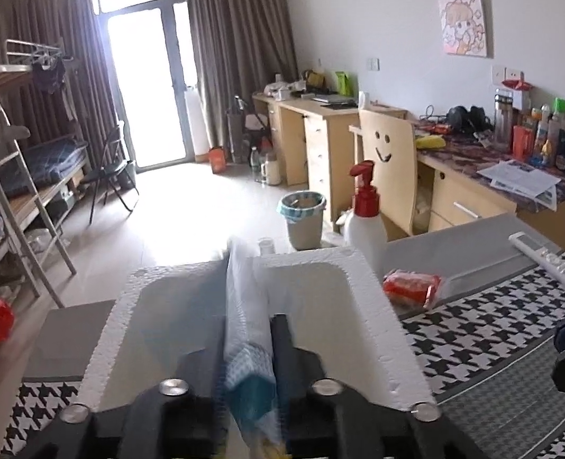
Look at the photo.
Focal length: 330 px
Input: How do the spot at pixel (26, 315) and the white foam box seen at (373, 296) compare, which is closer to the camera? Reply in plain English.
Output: Looks like the white foam box seen at (373, 296).
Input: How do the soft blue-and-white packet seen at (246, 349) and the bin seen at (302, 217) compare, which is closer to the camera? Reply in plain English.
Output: Looks like the soft blue-and-white packet.
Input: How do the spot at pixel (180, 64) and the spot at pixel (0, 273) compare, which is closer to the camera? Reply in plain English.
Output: Looks like the spot at pixel (0, 273).
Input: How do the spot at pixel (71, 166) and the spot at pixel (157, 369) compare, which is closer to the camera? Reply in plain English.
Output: Looks like the spot at pixel (157, 369).
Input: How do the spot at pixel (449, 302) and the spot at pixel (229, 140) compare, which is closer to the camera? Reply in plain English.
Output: Looks like the spot at pixel (449, 302).
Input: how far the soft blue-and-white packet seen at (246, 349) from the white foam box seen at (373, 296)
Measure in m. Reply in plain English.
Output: Around 0.12 metres, point to point.
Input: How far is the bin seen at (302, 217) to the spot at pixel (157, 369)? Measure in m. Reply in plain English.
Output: approx 1.60 metres
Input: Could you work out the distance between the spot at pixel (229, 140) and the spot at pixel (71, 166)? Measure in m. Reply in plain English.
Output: I'd say 1.67 metres.
